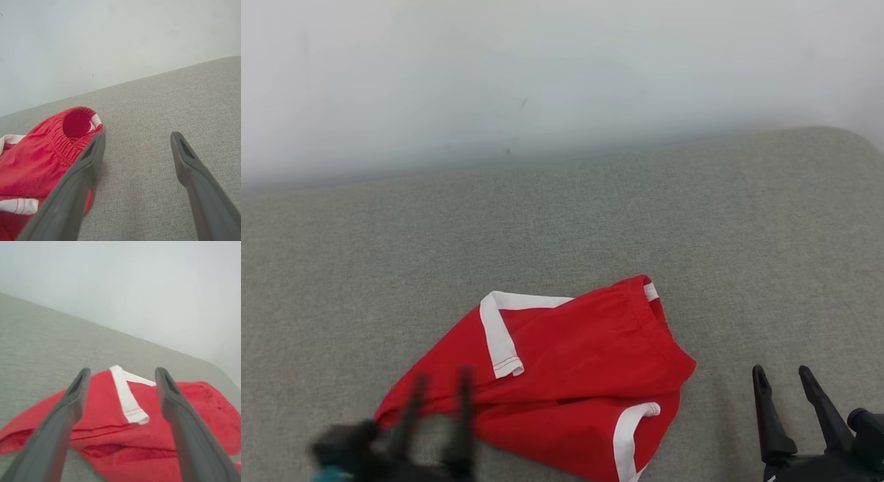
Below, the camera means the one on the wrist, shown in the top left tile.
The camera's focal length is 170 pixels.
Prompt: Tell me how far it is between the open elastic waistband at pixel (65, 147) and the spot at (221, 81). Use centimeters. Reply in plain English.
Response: The distance of the open elastic waistband at pixel (65, 147) from the spot at (221, 81) is about 30.4cm.

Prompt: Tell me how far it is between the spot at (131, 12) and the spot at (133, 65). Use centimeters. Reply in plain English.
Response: The distance of the spot at (131, 12) from the spot at (133, 65) is about 15.3cm.

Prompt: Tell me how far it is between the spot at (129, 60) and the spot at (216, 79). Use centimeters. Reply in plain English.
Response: The distance of the spot at (129, 60) from the spot at (216, 79) is about 34.1cm.

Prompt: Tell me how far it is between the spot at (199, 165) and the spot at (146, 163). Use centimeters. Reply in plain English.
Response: The distance of the spot at (199, 165) from the spot at (146, 163) is about 12.6cm.

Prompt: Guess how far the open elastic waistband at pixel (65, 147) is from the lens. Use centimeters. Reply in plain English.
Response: The open elastic waistband at pixel (65, 147) sits 18.6cm from the camera.

